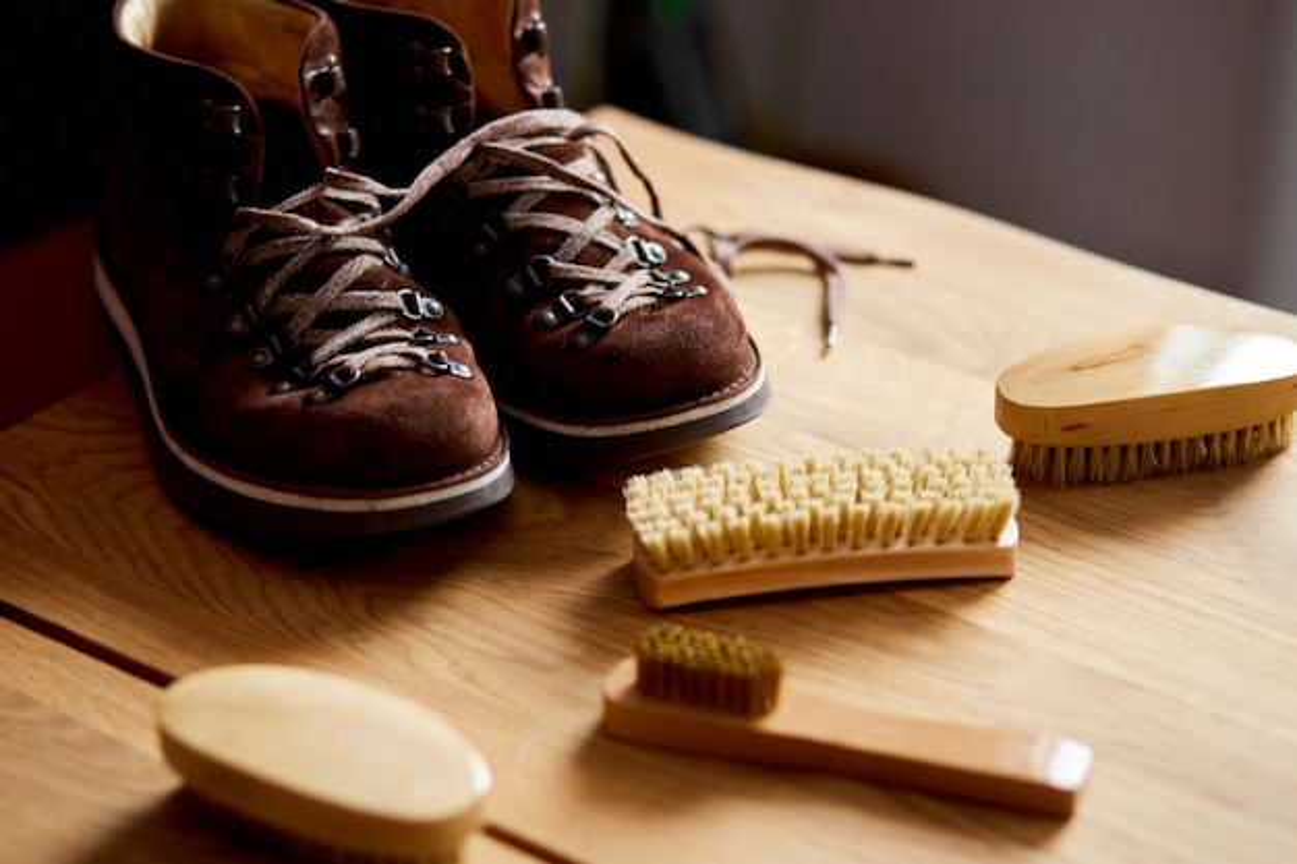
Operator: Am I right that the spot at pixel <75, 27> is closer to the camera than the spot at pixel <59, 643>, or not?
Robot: No.
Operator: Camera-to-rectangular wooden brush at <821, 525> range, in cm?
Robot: 84.8 cm.
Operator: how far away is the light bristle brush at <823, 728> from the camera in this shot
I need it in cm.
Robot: 78.6 cm.
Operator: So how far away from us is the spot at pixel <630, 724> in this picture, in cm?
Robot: 79.9 cm.
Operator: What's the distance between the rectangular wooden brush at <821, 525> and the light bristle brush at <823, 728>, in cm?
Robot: 8.9 cm.
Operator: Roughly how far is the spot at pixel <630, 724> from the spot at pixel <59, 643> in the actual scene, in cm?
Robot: 20.7 cm.
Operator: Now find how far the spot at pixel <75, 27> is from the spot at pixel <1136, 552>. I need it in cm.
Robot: 55.9 cm.
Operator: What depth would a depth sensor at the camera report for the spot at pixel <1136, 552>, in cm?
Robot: 88.8 cm.
